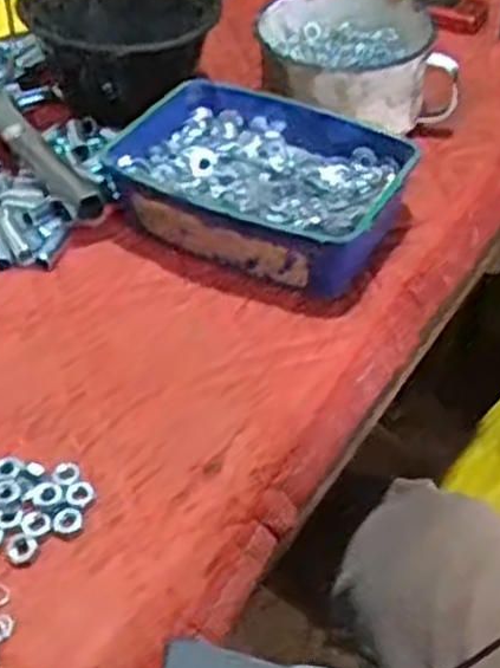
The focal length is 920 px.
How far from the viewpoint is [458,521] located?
646mm

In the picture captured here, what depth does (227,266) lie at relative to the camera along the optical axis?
67.1cm

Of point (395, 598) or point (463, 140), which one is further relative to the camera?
point (463, 140)

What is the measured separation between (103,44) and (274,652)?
2.253ft

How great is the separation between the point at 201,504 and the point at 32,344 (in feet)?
0.612

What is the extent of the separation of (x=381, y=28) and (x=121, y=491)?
0.488 m

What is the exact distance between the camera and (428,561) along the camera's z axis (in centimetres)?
64.3

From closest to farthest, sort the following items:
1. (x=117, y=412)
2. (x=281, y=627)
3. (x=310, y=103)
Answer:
(x=117, y=412), (x=310, y=103), (x=281, y=627)

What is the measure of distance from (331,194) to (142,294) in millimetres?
158

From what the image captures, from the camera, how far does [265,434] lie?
57.3 centimetres

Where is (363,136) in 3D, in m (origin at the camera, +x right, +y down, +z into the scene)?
(0.085, -0.147, 0.699)

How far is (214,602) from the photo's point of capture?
519 mm

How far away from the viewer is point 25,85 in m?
0.856

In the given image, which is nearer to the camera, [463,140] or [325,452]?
[325,452]

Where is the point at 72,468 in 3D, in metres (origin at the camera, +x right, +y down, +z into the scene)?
(-0.104, 0.080, 0.544)

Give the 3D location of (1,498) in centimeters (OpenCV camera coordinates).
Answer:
(-14.3, 9.5, 53.1)

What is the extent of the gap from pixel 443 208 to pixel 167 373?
0.265 metres

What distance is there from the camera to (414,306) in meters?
0.672

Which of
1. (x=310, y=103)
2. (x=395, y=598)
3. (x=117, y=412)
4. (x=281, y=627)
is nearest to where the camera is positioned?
(x=117, y=412)

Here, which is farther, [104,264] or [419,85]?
[419,85]

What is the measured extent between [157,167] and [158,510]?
0.936ft

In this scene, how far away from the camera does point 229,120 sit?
29.22 inches

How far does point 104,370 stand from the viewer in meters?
0.619
